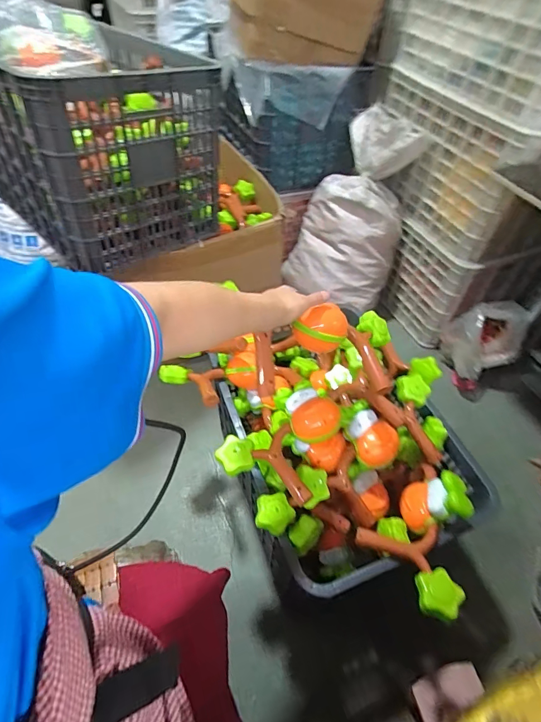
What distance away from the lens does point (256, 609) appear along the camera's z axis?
87.7 cm

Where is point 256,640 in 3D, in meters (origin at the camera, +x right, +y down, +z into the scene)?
(-0.031, 0.632, 0.852)

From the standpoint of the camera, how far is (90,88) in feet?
2.031

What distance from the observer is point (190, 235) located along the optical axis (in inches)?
39.89

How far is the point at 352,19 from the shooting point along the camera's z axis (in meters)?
1.073

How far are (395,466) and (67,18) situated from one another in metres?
1.370

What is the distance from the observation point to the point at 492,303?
1258 mm

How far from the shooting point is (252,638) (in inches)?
33.43

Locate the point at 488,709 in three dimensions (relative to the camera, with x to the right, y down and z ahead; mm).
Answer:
(164, 261, 283)

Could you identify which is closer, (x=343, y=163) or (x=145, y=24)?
(x=343, y=163)

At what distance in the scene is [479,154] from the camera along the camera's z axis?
3.437 feet

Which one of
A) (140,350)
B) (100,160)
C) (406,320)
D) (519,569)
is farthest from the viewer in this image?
(406,320)

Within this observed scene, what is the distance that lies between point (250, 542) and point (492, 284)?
1.131 meters

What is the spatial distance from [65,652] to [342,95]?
59.99 inches

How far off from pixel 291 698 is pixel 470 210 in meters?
1.328

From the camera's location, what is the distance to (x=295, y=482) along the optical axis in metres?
0.618

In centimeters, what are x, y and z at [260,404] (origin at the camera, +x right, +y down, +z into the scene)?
(-2.3, 9.8, 84.2)

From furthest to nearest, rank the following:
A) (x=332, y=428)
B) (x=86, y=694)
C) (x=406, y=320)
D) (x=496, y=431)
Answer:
1. (x=406, y=320)
2. (x=496, y=431)
3. (x=332, y=428)
4. (x=86, y=694)

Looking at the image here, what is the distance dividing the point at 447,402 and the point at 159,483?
3.326 feet

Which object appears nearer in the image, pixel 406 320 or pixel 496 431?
pixel 496 431

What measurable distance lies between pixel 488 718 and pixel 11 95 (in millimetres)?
1007

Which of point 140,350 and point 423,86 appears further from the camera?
point 423,86

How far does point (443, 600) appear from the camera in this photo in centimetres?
56.4
